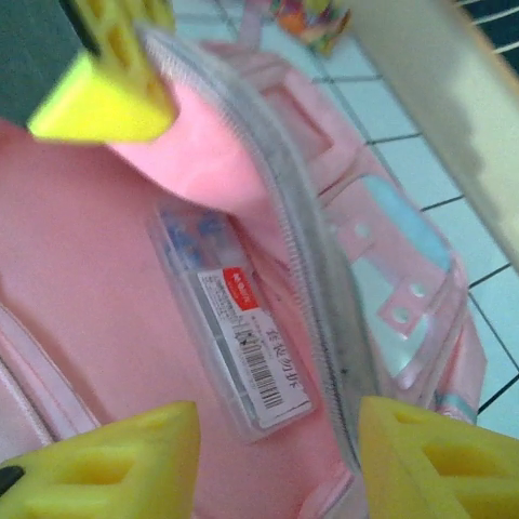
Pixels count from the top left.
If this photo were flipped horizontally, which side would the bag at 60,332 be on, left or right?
Right
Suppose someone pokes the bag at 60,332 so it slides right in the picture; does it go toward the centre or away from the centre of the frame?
Toward the centre
